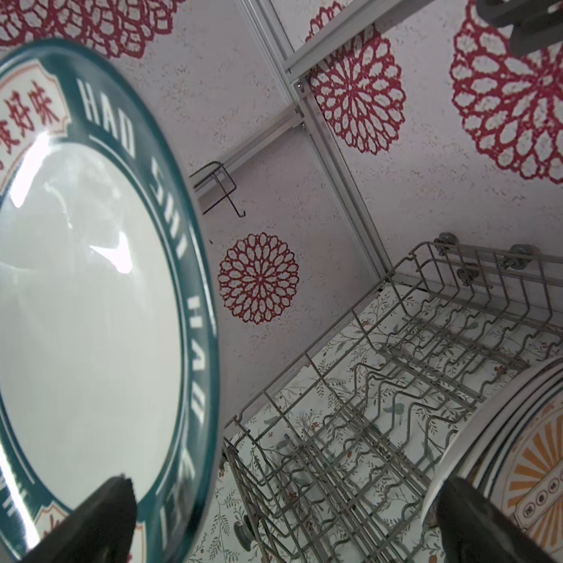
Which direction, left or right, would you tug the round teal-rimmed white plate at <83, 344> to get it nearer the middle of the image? Right
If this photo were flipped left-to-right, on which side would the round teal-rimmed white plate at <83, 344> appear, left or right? Right
